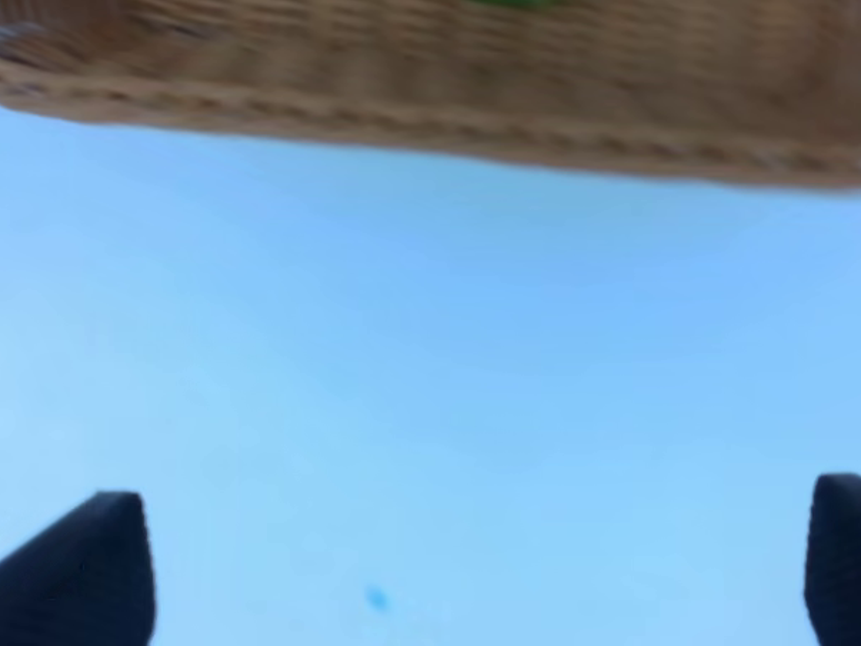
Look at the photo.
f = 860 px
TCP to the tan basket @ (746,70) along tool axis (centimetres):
20
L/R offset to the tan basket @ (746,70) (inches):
4 right
